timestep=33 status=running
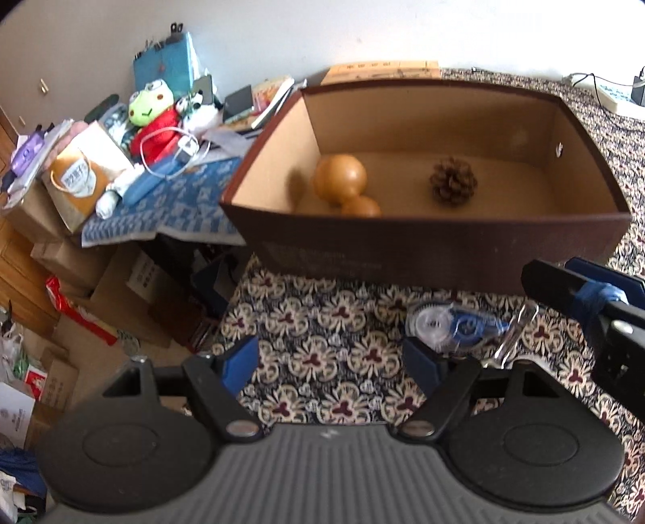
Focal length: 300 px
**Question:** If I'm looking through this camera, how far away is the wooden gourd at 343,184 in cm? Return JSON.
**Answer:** {"answer_cm": 28.4}

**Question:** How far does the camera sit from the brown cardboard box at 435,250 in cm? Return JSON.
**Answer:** {"answer_cm": 19.6}

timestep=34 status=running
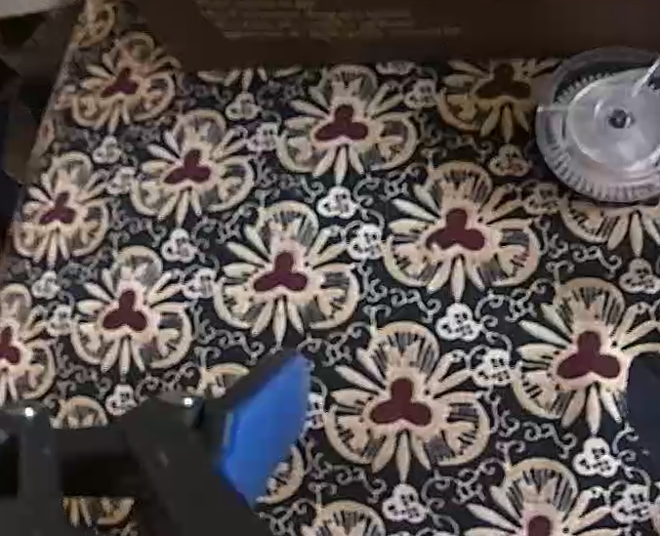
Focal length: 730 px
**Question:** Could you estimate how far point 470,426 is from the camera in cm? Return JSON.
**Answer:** {"answer_cm": 17.6}

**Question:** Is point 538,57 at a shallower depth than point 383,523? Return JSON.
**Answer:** {"answer": false}

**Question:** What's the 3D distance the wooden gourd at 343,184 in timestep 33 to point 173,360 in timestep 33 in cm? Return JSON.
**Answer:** {"answer_cm": 119.0}

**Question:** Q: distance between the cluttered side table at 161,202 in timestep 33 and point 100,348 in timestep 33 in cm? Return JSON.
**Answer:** {"answer_cm": 134.1}

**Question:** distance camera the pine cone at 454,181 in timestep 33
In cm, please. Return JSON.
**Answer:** {"answer_cm": 27.2}

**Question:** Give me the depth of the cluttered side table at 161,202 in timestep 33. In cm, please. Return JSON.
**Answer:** {"answer_cm": 47.8}

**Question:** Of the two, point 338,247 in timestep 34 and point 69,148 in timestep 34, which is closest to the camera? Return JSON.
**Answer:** {"answer": "point 338,247 in timestep 34"}

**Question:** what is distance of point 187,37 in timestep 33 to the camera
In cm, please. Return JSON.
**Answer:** {"answer_cm": 52.6}

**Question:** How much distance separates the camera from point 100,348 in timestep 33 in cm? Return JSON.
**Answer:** {"answer_cm": 124.0}

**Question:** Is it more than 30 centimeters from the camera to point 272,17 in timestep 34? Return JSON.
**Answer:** {"answer": false}

